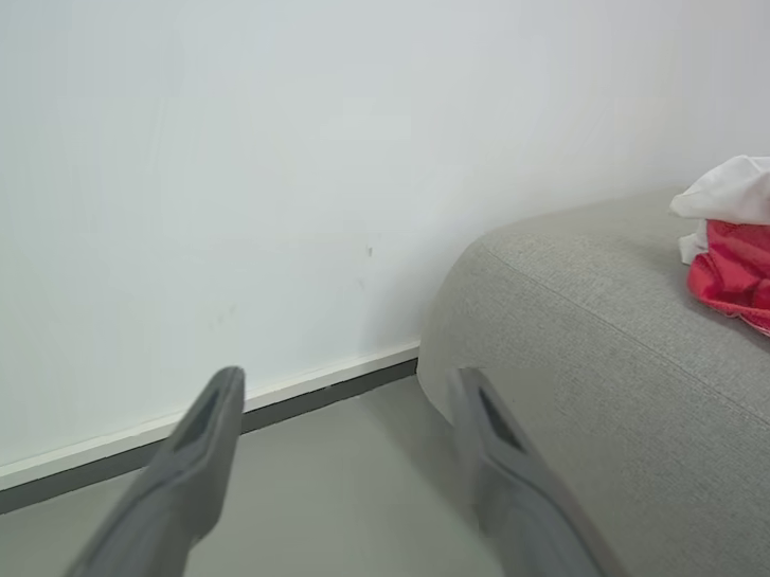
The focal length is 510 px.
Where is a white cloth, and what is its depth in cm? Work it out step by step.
Pixel: (746, 191)
Opposite edges: (736, 157), (763, 223)
Apparent size = √((763 − 736)² + (223 − 157)²) = 71 px
True size ≈ 6.0 cm
Depth = focal length × true size / apparent size = 510 × 6.0 / 71 = 43.1 cm
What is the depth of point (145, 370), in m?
0.591
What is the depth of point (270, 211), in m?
0.566
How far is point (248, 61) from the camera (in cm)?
47.1
